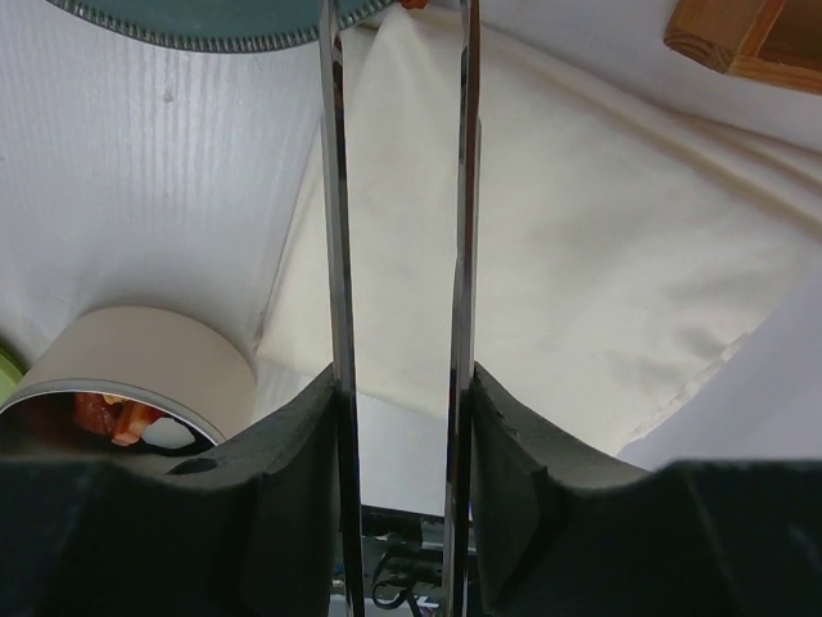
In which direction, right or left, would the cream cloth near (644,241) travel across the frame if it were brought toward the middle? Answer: left
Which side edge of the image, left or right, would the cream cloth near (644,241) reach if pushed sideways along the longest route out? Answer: left
